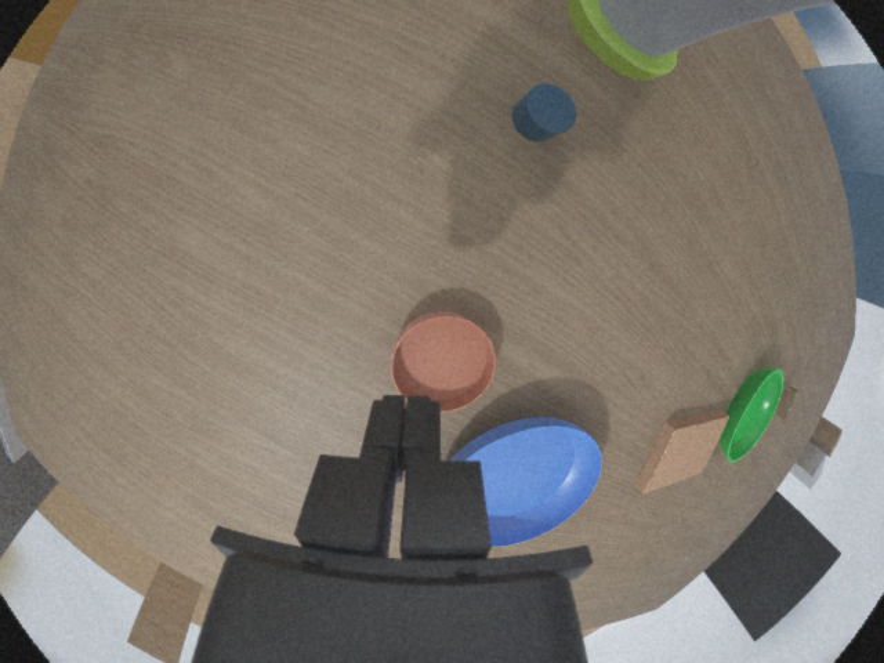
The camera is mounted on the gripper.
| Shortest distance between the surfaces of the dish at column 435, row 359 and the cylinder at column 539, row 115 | 4 inches |
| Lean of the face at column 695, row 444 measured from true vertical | 90° |
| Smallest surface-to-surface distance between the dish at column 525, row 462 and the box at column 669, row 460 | 4 inches |
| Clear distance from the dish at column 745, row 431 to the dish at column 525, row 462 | 8 inches |
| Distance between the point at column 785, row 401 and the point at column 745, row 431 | 5 inches |
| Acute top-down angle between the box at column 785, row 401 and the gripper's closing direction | 86° |
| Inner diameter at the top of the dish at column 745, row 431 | 5 inches |
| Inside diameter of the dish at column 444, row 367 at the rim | 2 inches |
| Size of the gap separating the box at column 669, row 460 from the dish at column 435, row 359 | 8 inches |
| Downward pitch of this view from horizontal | 70° |
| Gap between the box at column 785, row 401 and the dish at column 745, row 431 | 3 inches |
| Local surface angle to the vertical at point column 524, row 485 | 90° |
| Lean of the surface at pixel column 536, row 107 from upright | 89° |
